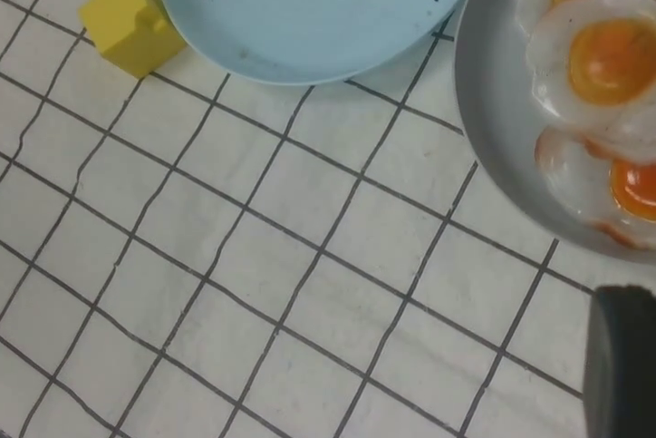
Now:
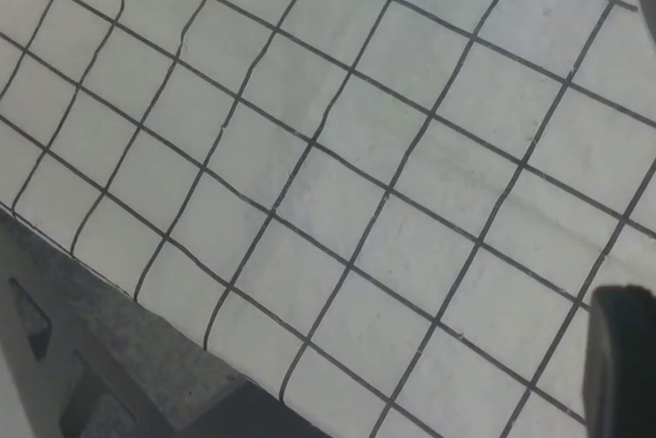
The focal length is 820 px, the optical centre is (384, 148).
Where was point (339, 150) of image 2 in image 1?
[231, 287]
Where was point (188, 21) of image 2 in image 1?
[85, 159]
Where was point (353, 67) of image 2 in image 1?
[247, 204]
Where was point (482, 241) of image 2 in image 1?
[369, 377]
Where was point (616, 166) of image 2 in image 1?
[493, 300]
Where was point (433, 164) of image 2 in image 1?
[322, 300]
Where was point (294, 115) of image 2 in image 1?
[188, 252]
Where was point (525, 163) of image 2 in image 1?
[410, 297]
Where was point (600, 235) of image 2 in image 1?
[480, 368]
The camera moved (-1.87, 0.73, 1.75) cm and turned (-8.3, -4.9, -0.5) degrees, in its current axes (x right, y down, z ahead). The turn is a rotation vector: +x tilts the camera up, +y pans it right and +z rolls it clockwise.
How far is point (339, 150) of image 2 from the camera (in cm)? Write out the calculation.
Same point in image 1: (231, 287)
Lens distortion: small
Without the rotation = (231, 287) rotated by (8.3, 4.9, 0.5) degrees = (304, 165)
Parallax in x = 304 - 339 = -35 px
Pixels from centre = 304 - 384 = -80 px
Depth = (focal length · move right - pixels from centre · move ahead) / parallax = (820 · (-1.87) - (-80) · 1.75) / (-35) = (-1533.4 - (-140)) / (-35) = -1393.4 / (-35) = 39.8 cm
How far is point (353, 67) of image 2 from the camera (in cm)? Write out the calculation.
Same point in image 1: (247, 204)
Lens distortion: small
Without the rotation = (247, 204) rotated by (8.3, 4.9, 0.5) degrees = (318, 84)
Parallax in x = 318 - 353 = -35 px
Pixels from centre = 318 - 384 = -66 px
Depth = (focal length · move right - pixels from centre · move ahead) / parallax = (820 · (-1.87) - (-66) · 1.75) / (-35) = (-1533.4 - (-115.5)) / (-35) = -1417.9 / (-35) = 40.5 cm
